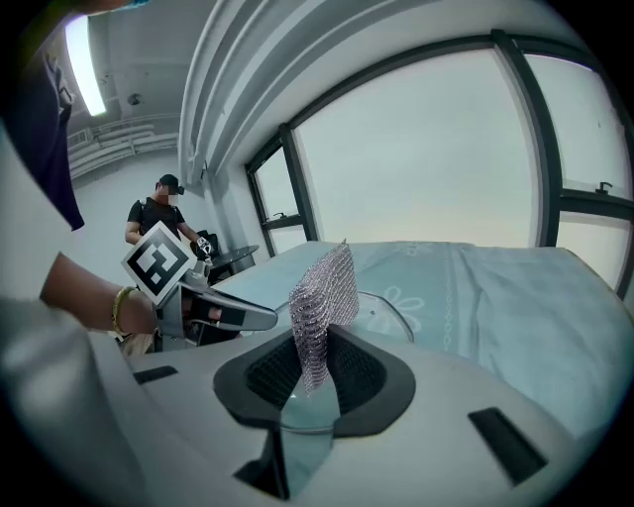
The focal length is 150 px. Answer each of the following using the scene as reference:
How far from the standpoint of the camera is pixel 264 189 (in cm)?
178.7

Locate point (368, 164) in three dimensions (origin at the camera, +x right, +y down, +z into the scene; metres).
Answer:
(0.331, -0.575, 0.874)

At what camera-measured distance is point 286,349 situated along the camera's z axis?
3.12 inches

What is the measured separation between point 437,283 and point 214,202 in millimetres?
2821

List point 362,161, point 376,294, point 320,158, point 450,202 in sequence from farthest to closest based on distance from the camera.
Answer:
1. point 320,158
2. point 362,161
3. point 450,202
4. point 376,294

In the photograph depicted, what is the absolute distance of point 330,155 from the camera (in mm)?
1027

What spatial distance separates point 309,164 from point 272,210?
2.721 ft

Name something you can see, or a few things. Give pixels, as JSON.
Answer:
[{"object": "mesh scrubber", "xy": [322, 296]}]

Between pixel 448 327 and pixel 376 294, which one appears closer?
pixel 448 327

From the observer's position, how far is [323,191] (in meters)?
1.210

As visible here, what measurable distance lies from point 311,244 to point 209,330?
0.864m

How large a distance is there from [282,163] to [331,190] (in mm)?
648

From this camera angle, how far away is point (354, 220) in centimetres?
111.4

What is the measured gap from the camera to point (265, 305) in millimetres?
400

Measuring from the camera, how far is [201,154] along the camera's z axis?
138.2 cm

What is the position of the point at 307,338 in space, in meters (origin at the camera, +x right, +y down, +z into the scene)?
(-0.006, 0.054, 0.087)

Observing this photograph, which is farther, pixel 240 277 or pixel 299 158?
pixel 299 158

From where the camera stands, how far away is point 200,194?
2.116m
